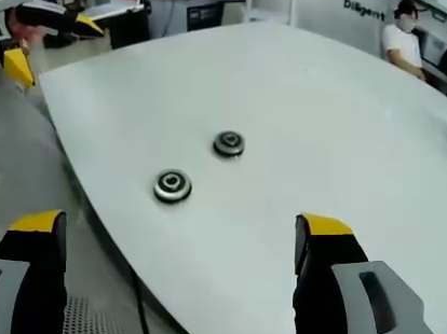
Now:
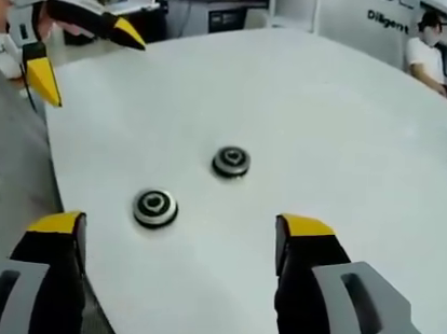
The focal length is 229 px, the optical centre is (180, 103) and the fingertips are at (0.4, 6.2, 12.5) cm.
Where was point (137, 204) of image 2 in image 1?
[157, 183]
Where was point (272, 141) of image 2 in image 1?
[263, 126]
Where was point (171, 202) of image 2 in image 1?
[185, 180]
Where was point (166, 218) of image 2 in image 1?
[182, 194]
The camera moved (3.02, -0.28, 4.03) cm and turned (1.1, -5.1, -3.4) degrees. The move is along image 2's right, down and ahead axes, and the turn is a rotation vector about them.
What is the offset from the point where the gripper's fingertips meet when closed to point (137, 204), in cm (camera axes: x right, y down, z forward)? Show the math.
Match in image 1: (157, 183)
Lens distortion: large, but it has little effect on this depth
Corrected for the turn = (157, 183) rotated by (-1.1, 5.1, 3.4) degrees = (173, 187)
Shift in x = 173 − 137 = 36 px
Pixels from centre = 173 − 180 = -7 px
Depth = (focal length × move right − pixels from centre × move ahead) ÷ shift = (229 × 3.02 − (-7) × 4.03) ÷ 36 = (691.58 − (-28.21)) ÷ 36 = 719.79 ÷ 36 = 20.0 cm
Right of the camera ≈ -4.1 cm
Down from the camera ≈ 9.6 cm
Offset = (right, down, depth) − fingertips = (-4.1, 9.6, 20.0) − (0.4, 6.2, 12.5) = (-4.5, 3.4, 7.5) cm
Would the fingertips close on that exact spot? no
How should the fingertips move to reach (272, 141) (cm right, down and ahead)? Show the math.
Match in image 1: (263, 126)
Lens distortion: too large to triangulate
Depth by eye ≈ 30.2 cm
Right of the camera ≈ 13.0 cm
Down from the camera ≈ 5.5 cm
Offset = (right, down, depth) − fingertips = (13.0, 5.5, 30.2) − (0.4, 6.2, 12.5) = (12.6, -0.7, 17.7) cm
Would the fingertips close on that exact spot? no
